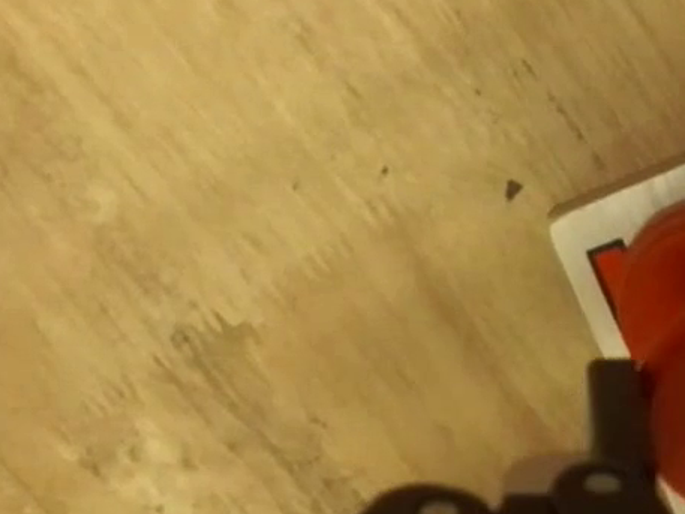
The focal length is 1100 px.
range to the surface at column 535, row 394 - 24.5 cm
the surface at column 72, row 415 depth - 27.7 cm
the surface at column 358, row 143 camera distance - 24.0 cm
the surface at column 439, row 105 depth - 23.3 cm
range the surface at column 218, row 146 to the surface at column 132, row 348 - 5.4 cm
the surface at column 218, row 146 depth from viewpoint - 24.9 cm
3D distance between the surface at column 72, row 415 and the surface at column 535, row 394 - 11.0 cm
